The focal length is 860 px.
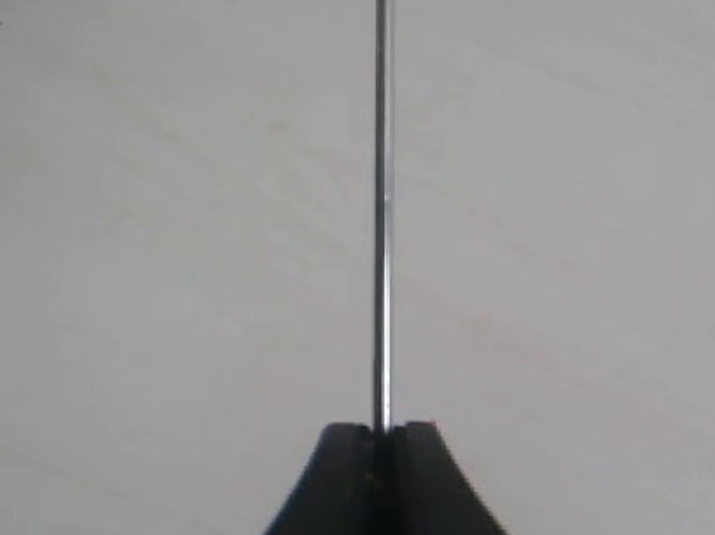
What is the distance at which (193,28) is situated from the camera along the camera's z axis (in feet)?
0.942

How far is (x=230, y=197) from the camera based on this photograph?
0.932ft

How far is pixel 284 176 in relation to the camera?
28.3 centimetres

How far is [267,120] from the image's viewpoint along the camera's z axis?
28.5 cm

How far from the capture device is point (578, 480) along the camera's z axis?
27.5cm

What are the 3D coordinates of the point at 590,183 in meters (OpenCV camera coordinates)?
(0.076, -0.028, 0.279)

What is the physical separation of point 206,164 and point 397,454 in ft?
0.646

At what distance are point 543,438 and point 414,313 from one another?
57 mm

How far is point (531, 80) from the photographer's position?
0.282 metres

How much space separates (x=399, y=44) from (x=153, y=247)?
4.16 inches

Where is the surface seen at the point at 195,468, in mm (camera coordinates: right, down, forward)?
(-52, 65, 280)

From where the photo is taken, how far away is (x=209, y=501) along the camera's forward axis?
0.280m

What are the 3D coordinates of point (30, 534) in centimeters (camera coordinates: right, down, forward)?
(-10.5, 8.6, 28.2)

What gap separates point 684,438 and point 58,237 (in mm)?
214

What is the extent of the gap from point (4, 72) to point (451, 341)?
6.84 inches

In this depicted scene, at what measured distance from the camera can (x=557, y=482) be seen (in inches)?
10.85

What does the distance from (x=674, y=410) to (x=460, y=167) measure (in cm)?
10.4

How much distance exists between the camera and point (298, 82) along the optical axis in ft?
0.934
